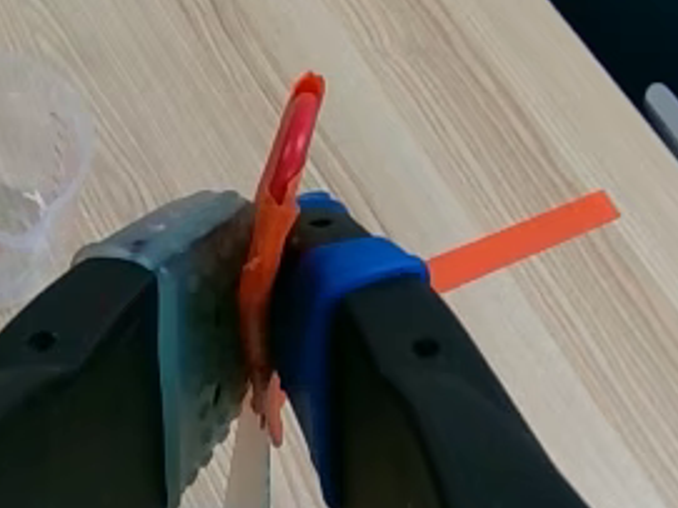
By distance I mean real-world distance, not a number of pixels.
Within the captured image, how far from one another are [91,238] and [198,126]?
88mm

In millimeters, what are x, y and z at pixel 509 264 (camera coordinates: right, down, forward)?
(90, 5, 519)

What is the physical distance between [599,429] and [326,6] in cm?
28.9

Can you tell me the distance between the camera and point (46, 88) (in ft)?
1.361

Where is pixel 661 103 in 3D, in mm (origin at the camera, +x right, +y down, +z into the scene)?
(236, -110, 708)

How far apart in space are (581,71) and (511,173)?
10.3 centimetres

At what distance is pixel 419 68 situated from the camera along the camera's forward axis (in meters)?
0.575

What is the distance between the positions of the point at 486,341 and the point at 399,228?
7.4 centimetres

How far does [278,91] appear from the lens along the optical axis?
0.542 m

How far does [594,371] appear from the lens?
0.498 m

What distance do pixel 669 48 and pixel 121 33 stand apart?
373 millimetres

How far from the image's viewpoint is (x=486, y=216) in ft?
1.743

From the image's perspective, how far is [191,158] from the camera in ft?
1.661

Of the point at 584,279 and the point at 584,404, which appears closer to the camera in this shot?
the point at 584,404

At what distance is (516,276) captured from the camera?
516mm

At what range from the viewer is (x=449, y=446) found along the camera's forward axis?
0.251ft

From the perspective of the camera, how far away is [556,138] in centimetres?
57.3

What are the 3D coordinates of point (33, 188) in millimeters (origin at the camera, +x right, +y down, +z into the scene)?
(-148, -32, 476)

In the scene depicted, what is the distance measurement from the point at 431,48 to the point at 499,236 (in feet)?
0.434

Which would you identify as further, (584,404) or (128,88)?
(128,88)
